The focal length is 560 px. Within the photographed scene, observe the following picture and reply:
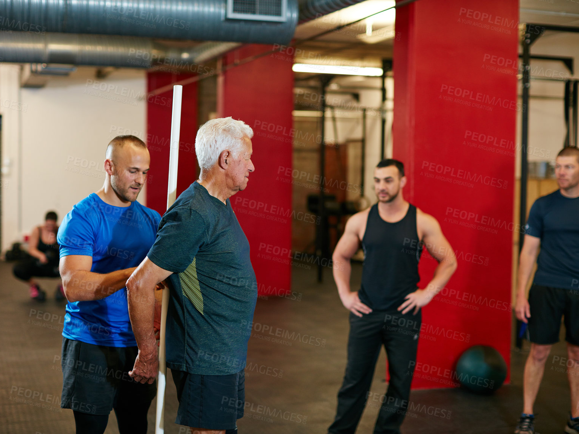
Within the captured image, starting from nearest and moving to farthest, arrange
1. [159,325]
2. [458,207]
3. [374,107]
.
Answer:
[159,325] < [458,207] < [374,107]

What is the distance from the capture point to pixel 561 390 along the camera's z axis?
3.99 m

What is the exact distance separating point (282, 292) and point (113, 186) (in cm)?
520

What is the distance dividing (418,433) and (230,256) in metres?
2.08

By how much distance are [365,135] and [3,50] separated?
6128mm

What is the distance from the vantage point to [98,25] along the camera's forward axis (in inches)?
153

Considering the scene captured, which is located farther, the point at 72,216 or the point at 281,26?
the point at 281,26

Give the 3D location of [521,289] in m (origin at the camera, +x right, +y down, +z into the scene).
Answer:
(1.33, 0.41, 3.23)

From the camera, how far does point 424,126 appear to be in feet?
12.6

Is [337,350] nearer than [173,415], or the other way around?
[173,415]

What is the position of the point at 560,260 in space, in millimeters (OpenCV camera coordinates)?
(1532, 244, 3190)

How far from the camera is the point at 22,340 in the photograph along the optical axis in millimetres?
4993

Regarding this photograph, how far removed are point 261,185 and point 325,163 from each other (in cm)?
456

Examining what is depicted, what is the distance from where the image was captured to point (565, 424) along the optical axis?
3390 mm

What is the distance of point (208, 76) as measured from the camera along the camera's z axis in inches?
281

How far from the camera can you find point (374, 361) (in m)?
2.87

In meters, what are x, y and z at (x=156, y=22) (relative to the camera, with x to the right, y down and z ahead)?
(-0.95, -1.40, 3.98)

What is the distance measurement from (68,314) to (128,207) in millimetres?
470

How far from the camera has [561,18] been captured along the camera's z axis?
6.18 metres

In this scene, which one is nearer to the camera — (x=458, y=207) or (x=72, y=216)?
(x=72, y=216)

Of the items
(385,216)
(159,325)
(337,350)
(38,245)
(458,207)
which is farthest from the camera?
(38,245)

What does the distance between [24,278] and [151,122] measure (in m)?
4.36

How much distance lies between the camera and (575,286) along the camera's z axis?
124 inches
